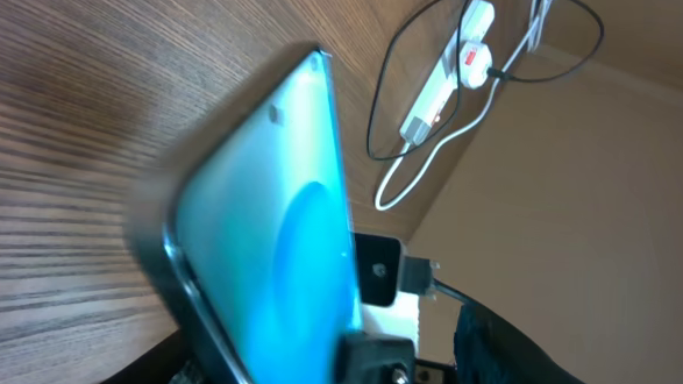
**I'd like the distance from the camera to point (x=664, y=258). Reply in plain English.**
Point (x=664, y=258) sits 713 millimeters from the camera.

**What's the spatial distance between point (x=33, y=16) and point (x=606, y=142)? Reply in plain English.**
The distance of point (x=33, y=16) from point (x=606, y=142) is about 931 millimeters.

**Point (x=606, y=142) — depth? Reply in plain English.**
Point (x=606, y=142) is at a depth of 782 millimeters.

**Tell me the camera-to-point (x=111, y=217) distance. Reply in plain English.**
Point (x=111, y=217) sits 235 millimeters from the camera.

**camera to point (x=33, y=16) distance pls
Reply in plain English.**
Relative to the camera, point (x=33, y=16) sits at a depth of 157 millimeters.

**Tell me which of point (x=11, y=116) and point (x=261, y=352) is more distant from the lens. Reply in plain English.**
Of point (x=11, y=116) and point (x=261, y=352), the one sitting further away is point (x=11, y=116).

